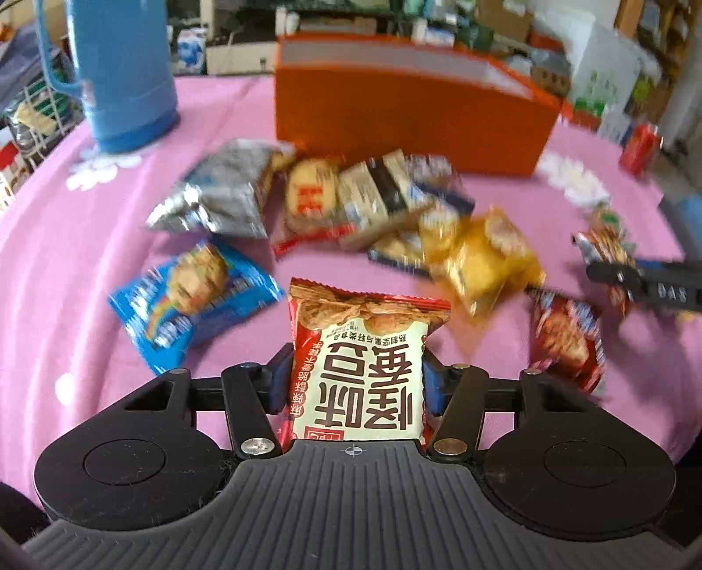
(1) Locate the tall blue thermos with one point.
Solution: column 123, row 70
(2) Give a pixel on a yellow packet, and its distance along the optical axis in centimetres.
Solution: column 478, row 259, 18 centimeters
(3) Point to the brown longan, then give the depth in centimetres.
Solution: I can't find the brown longan in this picture.
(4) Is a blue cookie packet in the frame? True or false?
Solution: true
